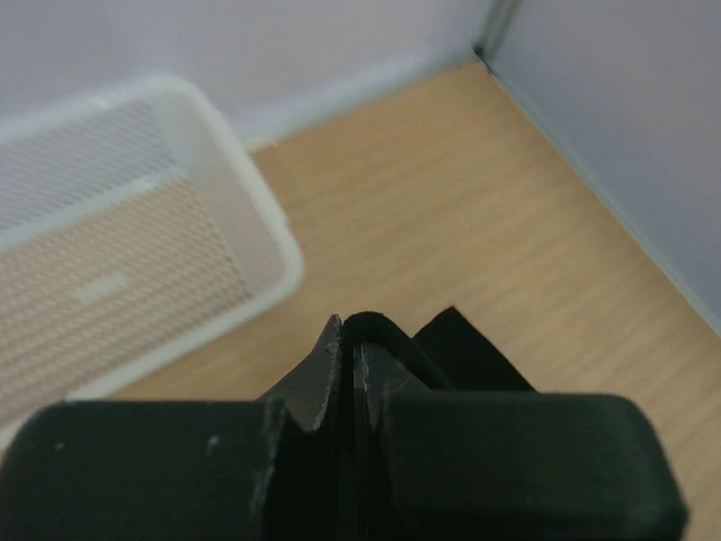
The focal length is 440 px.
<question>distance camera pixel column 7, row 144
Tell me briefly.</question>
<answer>The depth is 391mm.</answer>
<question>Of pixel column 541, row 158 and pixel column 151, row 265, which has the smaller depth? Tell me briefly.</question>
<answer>Pixel column 151, row 265 is the nearer one.</answer>
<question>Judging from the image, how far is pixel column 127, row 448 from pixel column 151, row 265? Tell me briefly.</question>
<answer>461mm or so.</answer>
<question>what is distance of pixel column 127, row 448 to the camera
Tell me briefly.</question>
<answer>Approximately 31mm.</answer>
